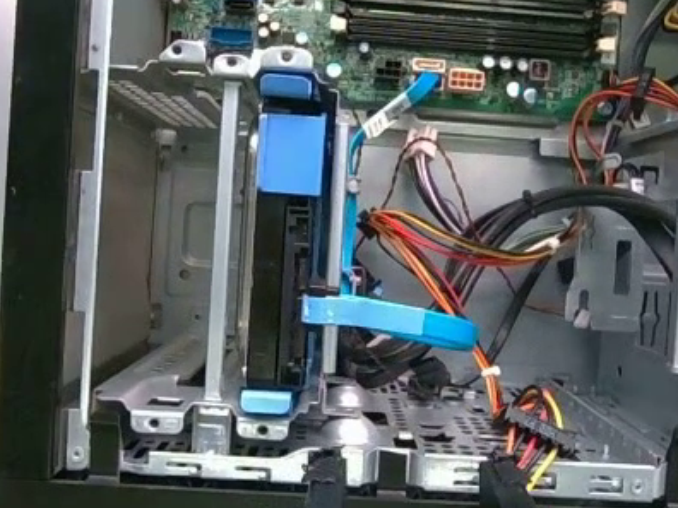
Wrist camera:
Query: From where the camera stands, is pixel 365,192 or the low drive cage at 158,385 closer?
Result: the low drive cage at 158,385
Query: Please tell me the depth of the disk at 281,265 as seen from the camera.
Result: 23.0 cm
Query: Pixel 488,452 vs pixel 541,141: is the first one nearer the camera?
Result: yes
Query: Is pixel 74,318 more than 9.2 cm from where the picture was taken?
Result: yes
